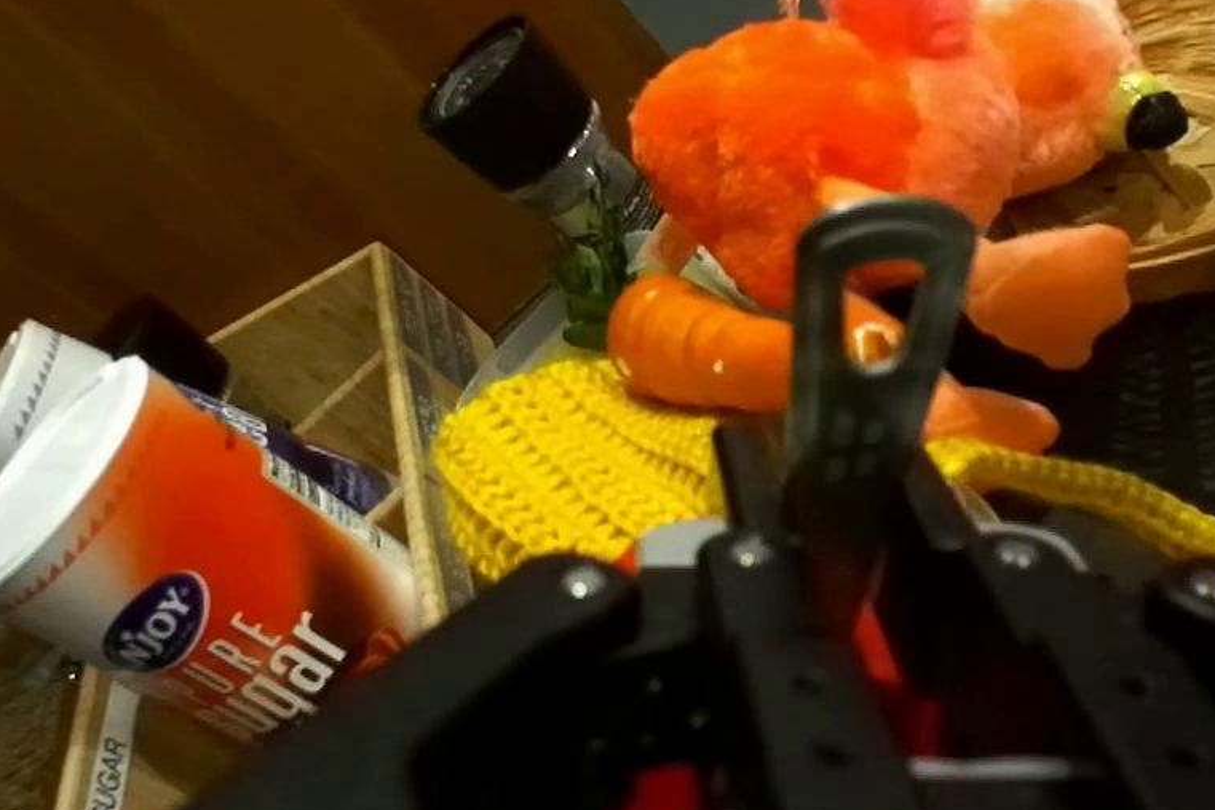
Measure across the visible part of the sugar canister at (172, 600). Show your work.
Real size ≈ 6.9 cm
Edge pixels: (119, 676), (271, 461)
Size in the image = sqrt((271 - 119)^2 + (676 - 461)^2) = 263 px
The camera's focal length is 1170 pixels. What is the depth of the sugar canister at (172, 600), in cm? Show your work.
Distance from the camera = focal length * real size / size in the image = 1170 * 6.9 / 263 = 30.7 cm
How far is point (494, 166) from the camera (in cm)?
43.7
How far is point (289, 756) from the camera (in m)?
0.09
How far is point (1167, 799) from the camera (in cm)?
8.3
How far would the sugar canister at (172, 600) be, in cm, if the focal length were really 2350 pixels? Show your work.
Distance from the camera = focal length * real size / size in the image = 2350 * 6.9 / 263 = 61.7 cm
